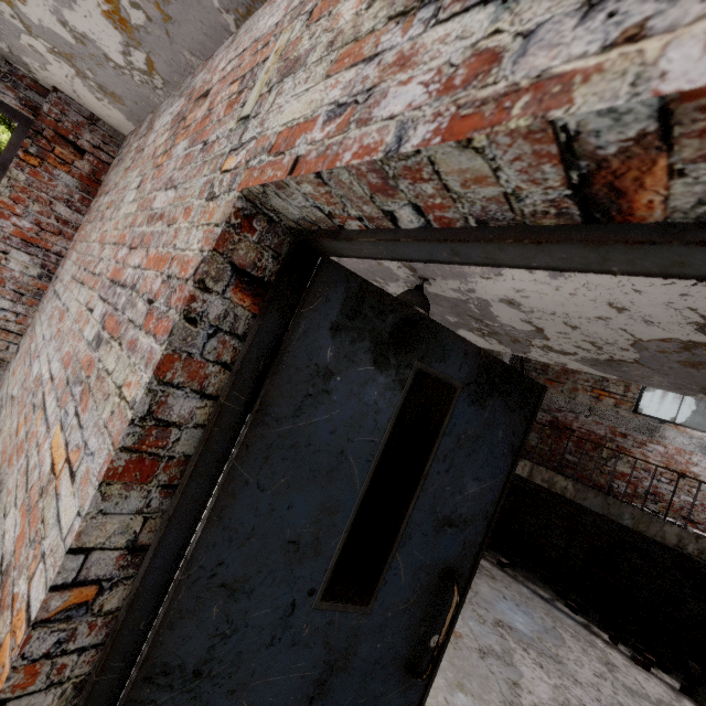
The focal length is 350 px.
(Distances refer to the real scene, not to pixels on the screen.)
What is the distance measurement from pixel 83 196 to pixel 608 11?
4407mm

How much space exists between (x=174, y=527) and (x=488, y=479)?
1.20 m

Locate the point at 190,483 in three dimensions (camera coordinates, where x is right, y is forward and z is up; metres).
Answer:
(-0.47, 1.03, -0.38)

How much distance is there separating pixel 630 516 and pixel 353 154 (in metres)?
7.43

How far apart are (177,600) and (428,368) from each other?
3.53 feet

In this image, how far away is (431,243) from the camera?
74 centimetres

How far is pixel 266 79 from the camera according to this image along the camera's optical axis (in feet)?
3.77

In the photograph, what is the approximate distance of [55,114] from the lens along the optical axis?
10.5 ft

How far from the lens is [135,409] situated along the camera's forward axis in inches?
35.8

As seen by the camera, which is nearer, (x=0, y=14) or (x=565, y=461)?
(x=0, y=14)

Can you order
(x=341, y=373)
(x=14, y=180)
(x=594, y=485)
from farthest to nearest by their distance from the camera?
1. (x=594, y=485)
2. (x=14, y=180)
3. (x=341, y=373)

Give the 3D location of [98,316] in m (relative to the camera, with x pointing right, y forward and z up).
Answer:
(-1.12, 1.56, 0.16)

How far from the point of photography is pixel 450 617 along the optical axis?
4.51 ft

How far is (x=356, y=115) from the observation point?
688 mm

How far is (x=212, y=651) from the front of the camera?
109 cm

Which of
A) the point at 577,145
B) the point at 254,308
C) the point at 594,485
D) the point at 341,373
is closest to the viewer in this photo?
the point at 577,145

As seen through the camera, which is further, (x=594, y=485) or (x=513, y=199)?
(x=594, y=485)

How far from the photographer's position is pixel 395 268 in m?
3.98

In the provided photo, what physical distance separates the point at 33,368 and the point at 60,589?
195cm

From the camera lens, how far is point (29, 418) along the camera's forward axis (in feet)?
5.86

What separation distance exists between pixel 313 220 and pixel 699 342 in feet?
11.0

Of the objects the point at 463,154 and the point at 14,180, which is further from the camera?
the point at 14,180

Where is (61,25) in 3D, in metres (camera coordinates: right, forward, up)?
(-1.90, 2.30, 2.13)
